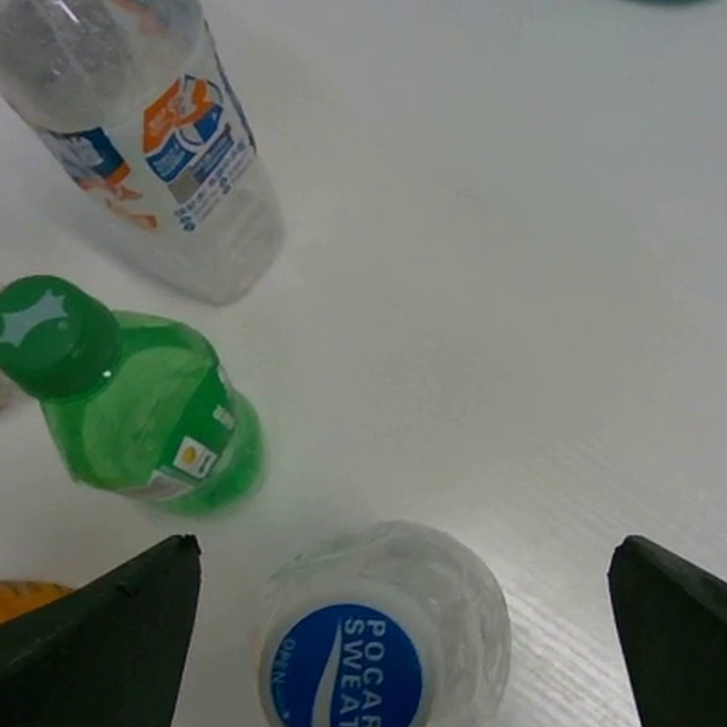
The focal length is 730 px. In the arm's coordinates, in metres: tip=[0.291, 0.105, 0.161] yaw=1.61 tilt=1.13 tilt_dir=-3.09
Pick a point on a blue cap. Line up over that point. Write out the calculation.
Blue cap: at (369, 672)
Going straight down, the gripper lands at: (423, 607)
Offset right in the picture ≈ -0.005 m
Offset up in the picture ≈ -0.022 m
Picture right, in the arm's axes = (cos(yaw), sin(yaw)) = (cos(1.61), sin(1.61)) = (-0.039, 0.999)
Picture up, in the arm's axes = (-sin(yaw), cos(yaw)) = (-0.999, -0.039)
Move = offset right × picture right + offset up × picture up = -0.005 × (-0.039, 0.999) + (-0.022) × (-0.999, -0.039) = (0.022, -0.004) m
New position = tip + move = (0.291, 0.105) + (0.022, -0.004) = (0.313, 0.101) m
Distance to move = √(0.022² + (-0.004)²) = 0.022 m
Lined up before moving (within 0.02 m)? 0.022 ≥ 0.02, so no
